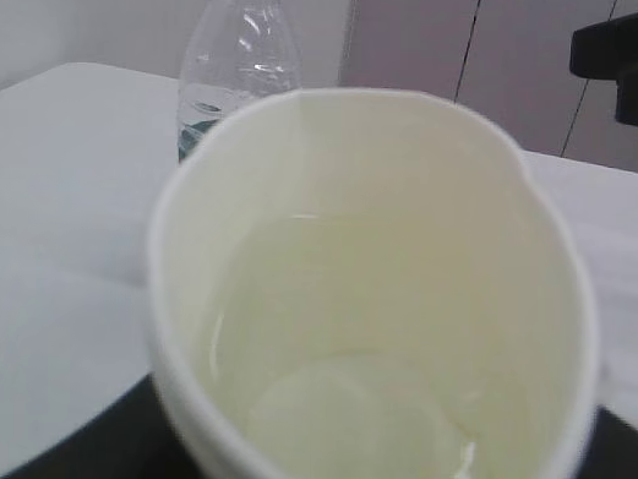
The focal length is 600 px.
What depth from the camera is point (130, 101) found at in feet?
1.73

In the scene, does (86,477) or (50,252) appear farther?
(50,252)

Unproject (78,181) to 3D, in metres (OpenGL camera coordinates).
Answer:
(-0.156, 0.038, -0.400)

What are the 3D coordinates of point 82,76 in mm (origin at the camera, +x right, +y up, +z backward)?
(-219, 151, -563)

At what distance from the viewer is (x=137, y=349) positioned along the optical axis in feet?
0.92

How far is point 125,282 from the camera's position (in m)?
0.32

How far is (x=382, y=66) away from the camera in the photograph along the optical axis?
6.378 ft

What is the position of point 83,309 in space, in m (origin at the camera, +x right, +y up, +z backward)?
(-0.113, -0.033, -0.299)

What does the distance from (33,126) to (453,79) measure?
1640 mm

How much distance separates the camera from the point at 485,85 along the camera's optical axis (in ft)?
6.19

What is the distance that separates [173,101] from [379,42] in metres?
1.50

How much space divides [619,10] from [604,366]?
1.72m

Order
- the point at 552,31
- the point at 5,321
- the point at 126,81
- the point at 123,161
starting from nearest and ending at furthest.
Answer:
the point at 5,321, the point at 123,161, the point at 126,81, the point at 552,31

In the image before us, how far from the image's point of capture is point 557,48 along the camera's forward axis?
1.78 meters

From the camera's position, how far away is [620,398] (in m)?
0.29

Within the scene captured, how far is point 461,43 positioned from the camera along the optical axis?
184.1 cm

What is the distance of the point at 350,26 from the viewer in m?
1.86

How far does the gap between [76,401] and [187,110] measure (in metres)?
0.13

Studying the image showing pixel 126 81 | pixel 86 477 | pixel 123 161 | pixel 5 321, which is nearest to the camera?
pixel 86 477

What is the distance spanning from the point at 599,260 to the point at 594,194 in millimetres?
107

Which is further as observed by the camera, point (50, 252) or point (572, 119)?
point (572, 119)

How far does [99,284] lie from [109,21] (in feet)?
1.39
